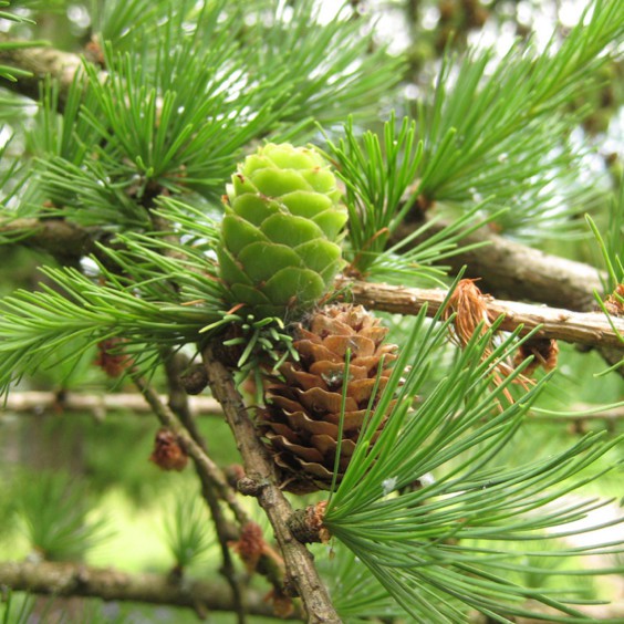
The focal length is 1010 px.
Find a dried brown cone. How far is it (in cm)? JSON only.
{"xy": [322, 393], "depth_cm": 15.7}
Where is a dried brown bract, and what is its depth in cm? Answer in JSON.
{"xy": [478, 323], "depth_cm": 15.9}
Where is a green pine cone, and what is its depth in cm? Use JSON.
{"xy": [282, 231], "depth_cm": 16.1}
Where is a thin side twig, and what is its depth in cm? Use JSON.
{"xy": [194, 450], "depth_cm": 20.1}
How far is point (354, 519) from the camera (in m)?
0.143
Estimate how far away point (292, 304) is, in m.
0.166
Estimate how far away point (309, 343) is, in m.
0.161
